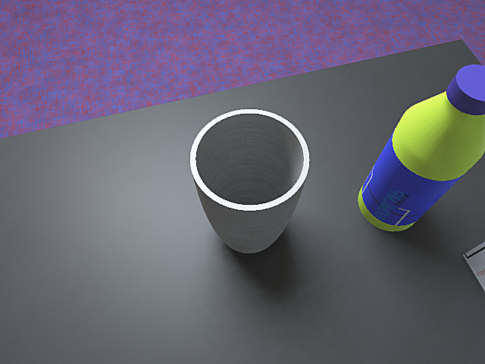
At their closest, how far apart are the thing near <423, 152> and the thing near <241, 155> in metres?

0.071 metres

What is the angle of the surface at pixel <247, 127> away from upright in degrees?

1 deg

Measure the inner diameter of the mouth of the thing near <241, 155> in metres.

0.075 metres

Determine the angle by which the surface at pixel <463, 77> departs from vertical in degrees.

90 deg

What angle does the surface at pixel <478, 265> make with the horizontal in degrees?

90 deg

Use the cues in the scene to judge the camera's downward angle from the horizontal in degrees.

62 deg

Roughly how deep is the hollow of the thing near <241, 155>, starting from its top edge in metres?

0.121 metres

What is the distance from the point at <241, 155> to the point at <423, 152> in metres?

0.144 metres

